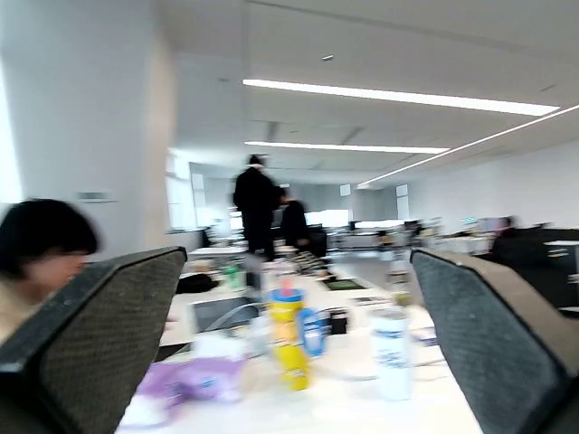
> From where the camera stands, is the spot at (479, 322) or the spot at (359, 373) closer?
The spot at (479, 322)
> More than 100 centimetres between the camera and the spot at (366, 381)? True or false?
False
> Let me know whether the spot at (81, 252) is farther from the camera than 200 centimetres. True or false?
False
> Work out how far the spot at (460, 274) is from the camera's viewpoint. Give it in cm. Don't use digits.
Seven centimetres
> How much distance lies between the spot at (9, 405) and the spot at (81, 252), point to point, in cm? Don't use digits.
Ninety-nine centimetres
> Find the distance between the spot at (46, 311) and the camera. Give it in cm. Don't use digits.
Five centimetres
